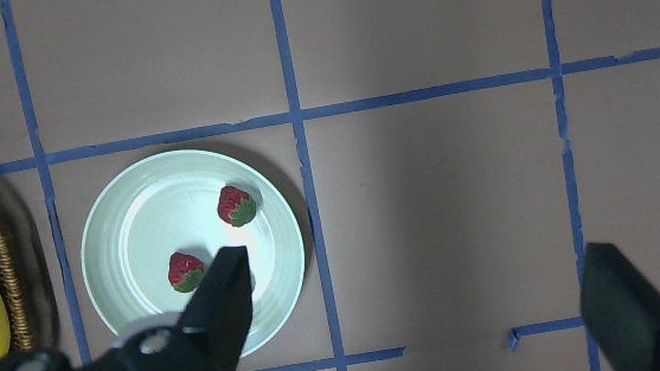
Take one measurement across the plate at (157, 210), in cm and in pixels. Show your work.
Real span ≈ 19.8 cm
Edge pixels: (84, 229), (303, 267)
Apparent span = √((303 − 84)² + (267 − 229)²) = 222 px
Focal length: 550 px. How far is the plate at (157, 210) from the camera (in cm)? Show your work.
Distance from the camera = focal length × real span / apparent span = 550 × 19.8 / 222 = 49.1 cm
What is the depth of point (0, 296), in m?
0.492
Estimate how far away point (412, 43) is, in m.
0.495
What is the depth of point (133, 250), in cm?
50.9
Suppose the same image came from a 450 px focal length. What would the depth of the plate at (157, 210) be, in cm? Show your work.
Distance from the camera = focal length × real span / apparent span = 450 × 19.8 / 222 = 40.1 cm
